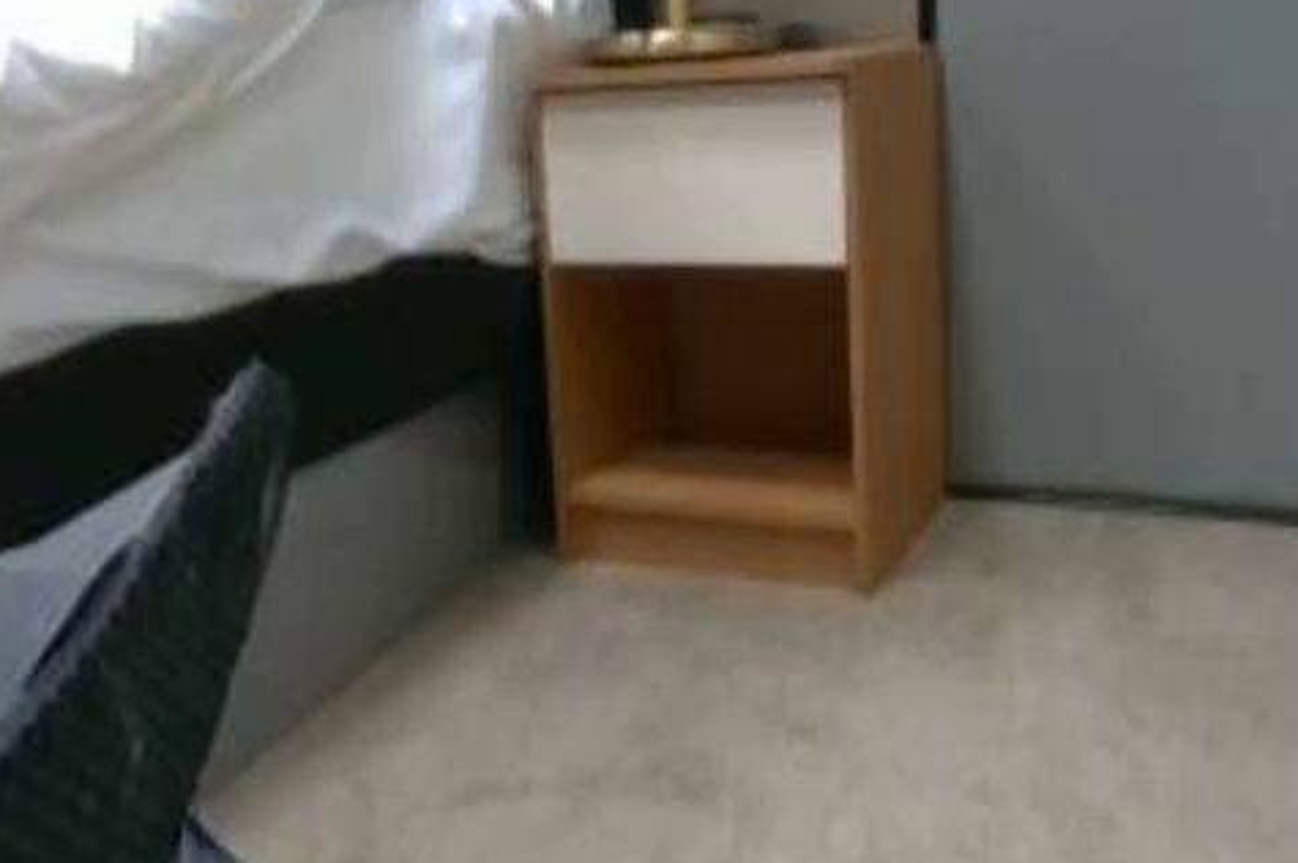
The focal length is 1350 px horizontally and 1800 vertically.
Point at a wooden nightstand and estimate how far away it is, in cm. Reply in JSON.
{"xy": [736, 208], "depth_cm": 138.7}
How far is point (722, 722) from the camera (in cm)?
120.0
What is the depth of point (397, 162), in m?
1.28
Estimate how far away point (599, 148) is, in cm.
143.0
